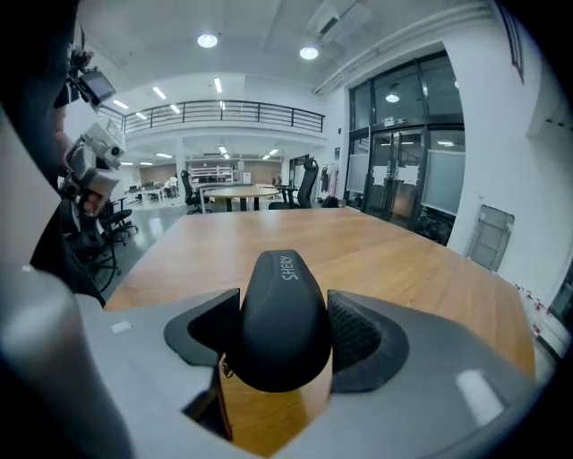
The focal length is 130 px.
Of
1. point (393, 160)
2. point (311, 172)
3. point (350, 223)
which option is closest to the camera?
point (350, 223)

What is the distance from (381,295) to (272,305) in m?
0.198

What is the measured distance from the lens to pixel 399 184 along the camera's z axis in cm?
252.2

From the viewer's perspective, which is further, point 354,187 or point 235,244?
point 354,187

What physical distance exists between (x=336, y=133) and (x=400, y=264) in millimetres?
4803

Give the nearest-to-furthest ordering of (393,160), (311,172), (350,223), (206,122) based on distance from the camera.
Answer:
(350,223) → (311,172) → (393,160) → (206,122)

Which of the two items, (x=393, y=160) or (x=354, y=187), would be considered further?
(x=354, y=187)

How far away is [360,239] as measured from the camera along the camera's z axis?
37.8 cm

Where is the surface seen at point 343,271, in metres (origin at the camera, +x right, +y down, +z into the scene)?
(0.112, 0.088, 0.236)

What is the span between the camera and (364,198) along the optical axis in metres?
3.527

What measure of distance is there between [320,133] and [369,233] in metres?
4.926

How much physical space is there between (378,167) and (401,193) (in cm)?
95.9

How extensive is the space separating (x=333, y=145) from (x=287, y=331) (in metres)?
4.964

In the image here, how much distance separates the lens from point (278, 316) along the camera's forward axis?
2.75 inches

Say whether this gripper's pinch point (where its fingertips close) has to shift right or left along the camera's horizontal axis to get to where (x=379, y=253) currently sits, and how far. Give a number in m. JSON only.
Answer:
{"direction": "right", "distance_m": 0.250}

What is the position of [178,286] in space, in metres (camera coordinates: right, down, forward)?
(-0.167, 0.098, 0.171)

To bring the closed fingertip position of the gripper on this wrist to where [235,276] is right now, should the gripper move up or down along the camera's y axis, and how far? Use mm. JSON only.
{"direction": "down", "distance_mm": 34}

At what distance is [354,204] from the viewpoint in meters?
3.958

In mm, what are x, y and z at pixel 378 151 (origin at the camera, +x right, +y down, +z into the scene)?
(2489, -1947, 2896)

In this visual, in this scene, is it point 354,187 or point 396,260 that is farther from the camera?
point 354,187

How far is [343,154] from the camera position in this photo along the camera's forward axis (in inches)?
145.97

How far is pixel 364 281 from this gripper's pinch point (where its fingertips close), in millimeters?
183

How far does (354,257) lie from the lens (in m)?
0.281

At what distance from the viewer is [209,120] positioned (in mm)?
3112

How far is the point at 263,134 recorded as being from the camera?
3765 mm

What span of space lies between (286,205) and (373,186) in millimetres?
2927

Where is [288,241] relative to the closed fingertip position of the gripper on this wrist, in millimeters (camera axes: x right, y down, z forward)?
(19, -9, 246)
